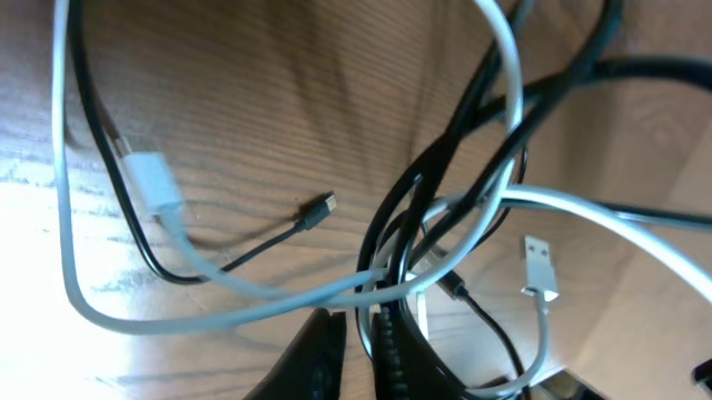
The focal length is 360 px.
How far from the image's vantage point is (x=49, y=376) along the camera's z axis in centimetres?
14.9

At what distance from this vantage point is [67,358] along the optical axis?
5.91 inches

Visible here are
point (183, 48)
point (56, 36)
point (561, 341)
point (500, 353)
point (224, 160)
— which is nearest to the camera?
point (56, 36)

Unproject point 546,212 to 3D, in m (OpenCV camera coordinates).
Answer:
(0.200, 0.013, 0.382)

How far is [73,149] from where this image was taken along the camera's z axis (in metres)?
0.124

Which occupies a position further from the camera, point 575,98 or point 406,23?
point 575,98

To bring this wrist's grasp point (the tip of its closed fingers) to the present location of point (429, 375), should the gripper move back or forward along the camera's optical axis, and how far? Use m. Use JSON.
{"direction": "back", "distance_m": 0.035}

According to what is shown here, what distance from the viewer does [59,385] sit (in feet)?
0.500

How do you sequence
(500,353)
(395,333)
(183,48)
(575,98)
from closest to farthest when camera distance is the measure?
(395,333) → (183,48) → (575,98) → (500,353)

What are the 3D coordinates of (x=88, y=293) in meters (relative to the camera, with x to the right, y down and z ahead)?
(-0.110, 0.038, 0.145)

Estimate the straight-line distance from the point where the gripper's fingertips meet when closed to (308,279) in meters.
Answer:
0.124

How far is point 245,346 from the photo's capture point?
0.674 ft

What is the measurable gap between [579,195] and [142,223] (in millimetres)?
440

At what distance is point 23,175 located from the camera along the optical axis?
119 mm

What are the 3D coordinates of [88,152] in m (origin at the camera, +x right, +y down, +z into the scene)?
(-0.096, -0.017, 0.127)

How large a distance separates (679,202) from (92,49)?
908 mm

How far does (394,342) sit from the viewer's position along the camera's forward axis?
0.238 feet

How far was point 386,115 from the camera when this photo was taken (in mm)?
200

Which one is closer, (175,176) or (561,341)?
(175,176)

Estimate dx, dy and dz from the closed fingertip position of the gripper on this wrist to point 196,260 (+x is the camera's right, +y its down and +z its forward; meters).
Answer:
(-0.073, -0.007, 0.068)

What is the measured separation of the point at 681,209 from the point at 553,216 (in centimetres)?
49.5

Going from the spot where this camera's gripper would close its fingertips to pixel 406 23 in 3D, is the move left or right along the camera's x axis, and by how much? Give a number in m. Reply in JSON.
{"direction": "right", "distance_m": 0.026}

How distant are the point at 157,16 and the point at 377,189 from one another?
138 millimetres

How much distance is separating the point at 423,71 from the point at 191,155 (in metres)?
0.131

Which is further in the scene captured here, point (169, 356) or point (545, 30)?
point (545, 30)

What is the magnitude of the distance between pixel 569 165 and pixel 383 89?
271 millimetres

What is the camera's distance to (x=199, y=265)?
165 mm
